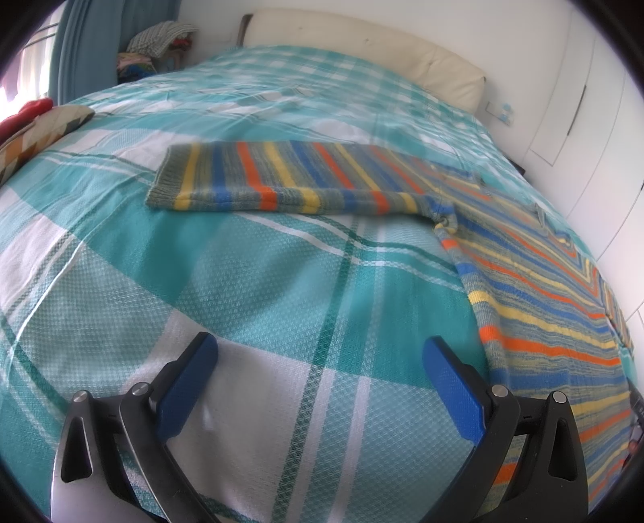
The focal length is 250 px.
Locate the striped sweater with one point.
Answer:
(564,306)

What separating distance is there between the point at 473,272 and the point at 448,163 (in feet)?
0.89

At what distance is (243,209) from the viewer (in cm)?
14.2

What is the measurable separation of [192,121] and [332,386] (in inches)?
12.19

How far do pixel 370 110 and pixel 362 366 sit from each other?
24.80 inches

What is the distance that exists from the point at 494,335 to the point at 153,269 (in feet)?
0.58

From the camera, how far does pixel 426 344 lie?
10.0 centimetres

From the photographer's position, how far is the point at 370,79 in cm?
99.8

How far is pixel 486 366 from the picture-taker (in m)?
0.10

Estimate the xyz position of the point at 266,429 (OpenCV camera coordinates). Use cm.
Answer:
(-1.7, 5.5, 6.9)

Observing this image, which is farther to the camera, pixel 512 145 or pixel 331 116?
pixel 512 145

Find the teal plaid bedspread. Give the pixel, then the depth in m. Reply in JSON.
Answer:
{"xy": [282, 282], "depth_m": 0.114}

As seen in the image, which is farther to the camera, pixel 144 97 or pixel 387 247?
pixel 144 97

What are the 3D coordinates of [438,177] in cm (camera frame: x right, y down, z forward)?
(14.7, -10.7, 26.3)

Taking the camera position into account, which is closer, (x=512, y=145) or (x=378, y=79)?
(x=378, y=79)

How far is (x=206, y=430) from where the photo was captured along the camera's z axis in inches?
2.54

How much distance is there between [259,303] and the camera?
104 mm

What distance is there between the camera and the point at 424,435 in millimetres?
76

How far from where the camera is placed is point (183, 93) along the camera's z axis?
1.207 ft
